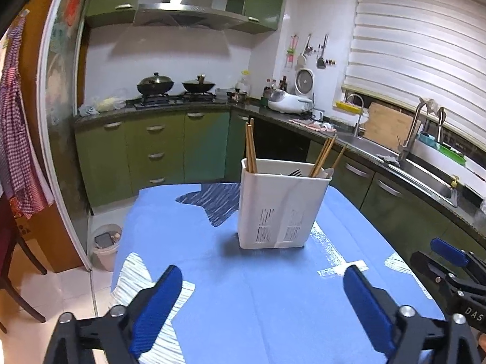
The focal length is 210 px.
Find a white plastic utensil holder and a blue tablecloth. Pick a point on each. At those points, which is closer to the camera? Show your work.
White plastic utensil holder: pixel (281, 210), depth: about 34.2 cm
Blue tablecloth: pixel (264, 311), depth: about 28.3 cm
Compare the depths: 28.3 < 34.2
Answer: blue tablecloth
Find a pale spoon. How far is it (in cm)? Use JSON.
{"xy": [327, 173], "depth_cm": 33.7}
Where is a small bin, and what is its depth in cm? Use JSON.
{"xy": [105, 244], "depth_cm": 95.8}
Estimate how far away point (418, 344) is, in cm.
4.6
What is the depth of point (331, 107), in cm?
143.7
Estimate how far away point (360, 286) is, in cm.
9.3
